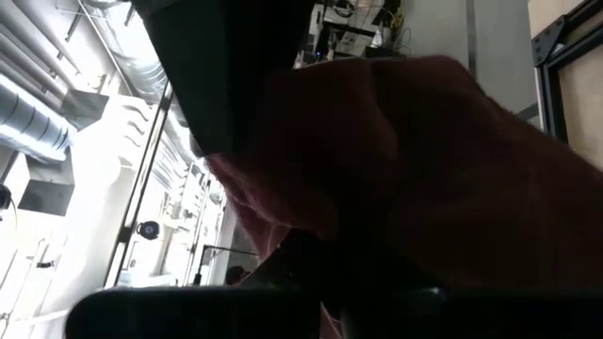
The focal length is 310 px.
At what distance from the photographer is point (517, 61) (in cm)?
170.7

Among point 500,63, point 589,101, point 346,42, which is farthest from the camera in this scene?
point 346,42

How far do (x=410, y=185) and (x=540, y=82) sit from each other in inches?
22.46

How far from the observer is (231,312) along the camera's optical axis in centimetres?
3.5

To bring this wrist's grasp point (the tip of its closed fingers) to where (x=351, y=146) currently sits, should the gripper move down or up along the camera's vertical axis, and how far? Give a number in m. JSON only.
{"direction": "up", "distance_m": 0.027}

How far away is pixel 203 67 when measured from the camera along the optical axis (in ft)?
0.242

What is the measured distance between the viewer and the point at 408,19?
3.328 m

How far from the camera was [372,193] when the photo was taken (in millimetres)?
99

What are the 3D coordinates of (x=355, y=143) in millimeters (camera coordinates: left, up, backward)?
(-16, 9, -96)

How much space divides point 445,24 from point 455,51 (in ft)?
1.240

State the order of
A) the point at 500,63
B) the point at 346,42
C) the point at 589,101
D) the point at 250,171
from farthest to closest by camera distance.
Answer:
the point at 346,42 > the point at 500,63 > the point at 589,101 > the point at 250,171

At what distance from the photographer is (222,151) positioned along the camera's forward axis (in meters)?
0.085

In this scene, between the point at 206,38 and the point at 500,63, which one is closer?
the point at 206,38

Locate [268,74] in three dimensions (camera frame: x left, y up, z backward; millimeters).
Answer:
(10, 27, -85)

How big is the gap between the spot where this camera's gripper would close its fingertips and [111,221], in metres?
2.576

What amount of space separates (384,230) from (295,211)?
0.109 ft

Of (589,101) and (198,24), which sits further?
(589,101)

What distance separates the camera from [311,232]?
0.085 metres

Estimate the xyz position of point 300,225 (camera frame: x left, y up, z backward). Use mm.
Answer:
(1, -15, -87)

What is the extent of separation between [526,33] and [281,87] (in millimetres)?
2147

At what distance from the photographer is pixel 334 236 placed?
0.086 meters

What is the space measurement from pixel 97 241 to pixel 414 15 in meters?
3.577

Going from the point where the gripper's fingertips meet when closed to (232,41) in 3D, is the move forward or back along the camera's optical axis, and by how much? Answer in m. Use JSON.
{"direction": "back", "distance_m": 0.042}

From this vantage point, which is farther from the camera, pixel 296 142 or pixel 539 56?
pixel 539 56

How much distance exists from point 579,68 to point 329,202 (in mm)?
582

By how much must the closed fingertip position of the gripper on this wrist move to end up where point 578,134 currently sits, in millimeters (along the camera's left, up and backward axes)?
(-403, 76, -342)

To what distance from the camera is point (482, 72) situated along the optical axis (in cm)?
198.4
